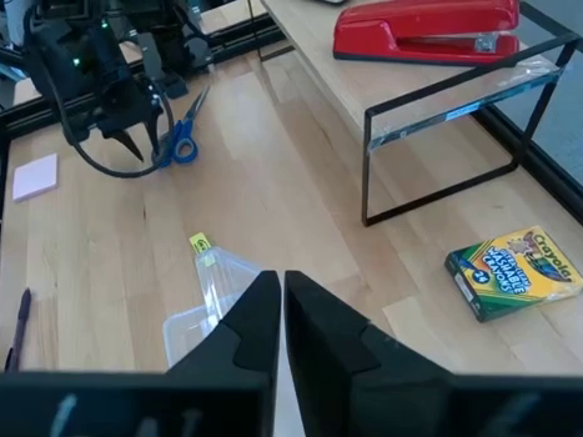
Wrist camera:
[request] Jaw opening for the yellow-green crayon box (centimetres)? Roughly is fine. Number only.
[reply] 11
